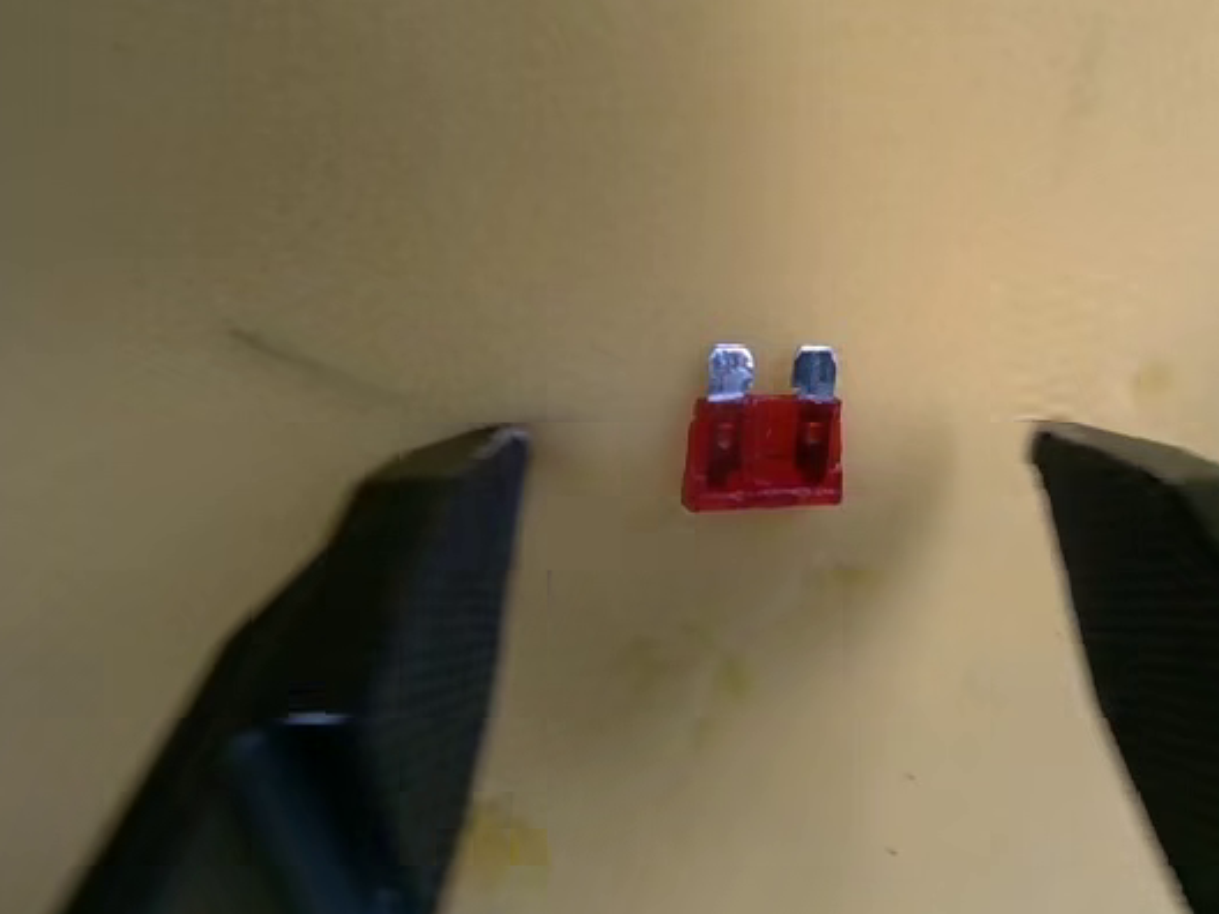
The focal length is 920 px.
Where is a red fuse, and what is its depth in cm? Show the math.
Location: (763, 451)
Opposite edges: (689, 428), (841, 428)
Span in the image = 841 - 689 = 152 px
Physical span ≈ 1.8 cm
Distance = focal length × physical span / span in the image = 920 × 1.8 / 152 = 10.9 cm
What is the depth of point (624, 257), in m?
0.096
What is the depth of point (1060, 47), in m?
0.107
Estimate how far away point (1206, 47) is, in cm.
11.4
